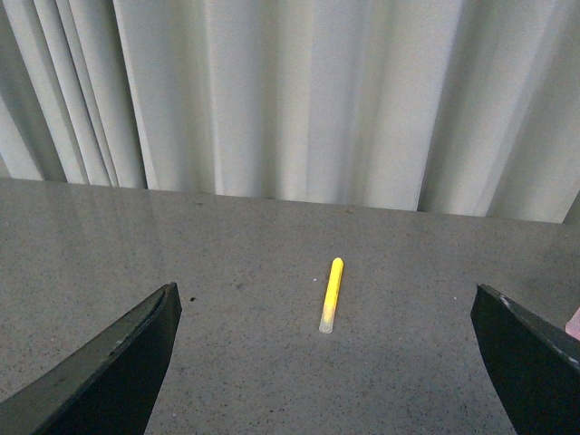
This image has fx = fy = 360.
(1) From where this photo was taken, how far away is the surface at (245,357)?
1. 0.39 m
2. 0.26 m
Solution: 1.
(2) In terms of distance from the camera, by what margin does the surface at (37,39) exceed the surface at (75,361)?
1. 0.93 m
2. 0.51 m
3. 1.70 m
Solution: 2.
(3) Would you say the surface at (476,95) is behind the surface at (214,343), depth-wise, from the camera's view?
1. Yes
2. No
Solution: 1.
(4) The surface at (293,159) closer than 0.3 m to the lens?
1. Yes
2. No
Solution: 2.
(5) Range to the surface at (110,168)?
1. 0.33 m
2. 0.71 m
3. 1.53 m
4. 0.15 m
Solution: 2.
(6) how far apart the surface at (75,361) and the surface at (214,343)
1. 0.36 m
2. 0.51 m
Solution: 1.
